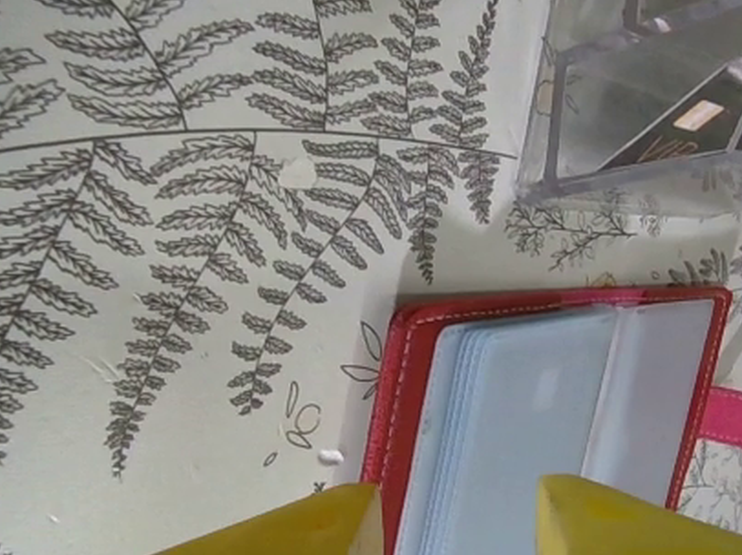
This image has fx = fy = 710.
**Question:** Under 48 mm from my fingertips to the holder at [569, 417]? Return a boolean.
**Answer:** False

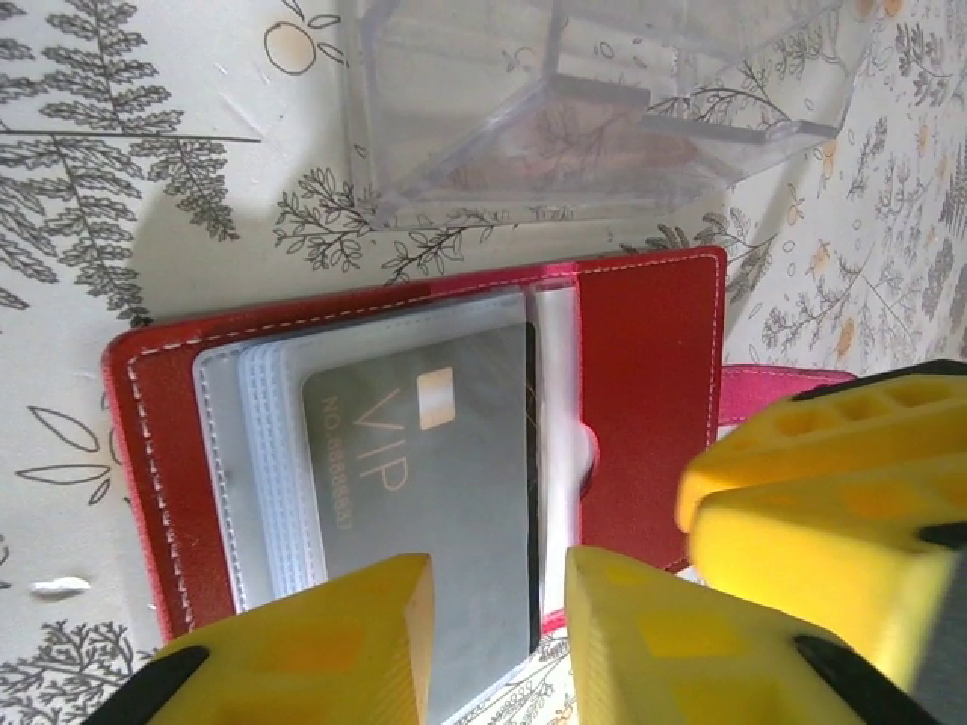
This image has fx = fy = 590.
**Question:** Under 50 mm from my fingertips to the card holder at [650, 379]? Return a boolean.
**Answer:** False

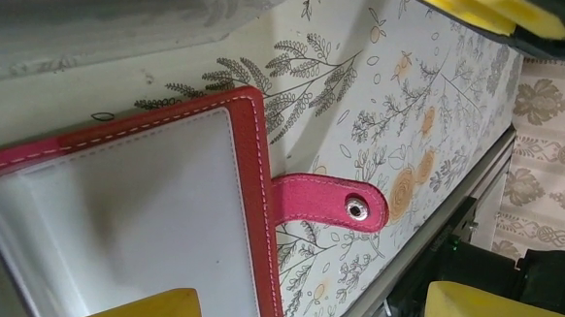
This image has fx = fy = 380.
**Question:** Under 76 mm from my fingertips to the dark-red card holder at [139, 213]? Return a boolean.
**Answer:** True

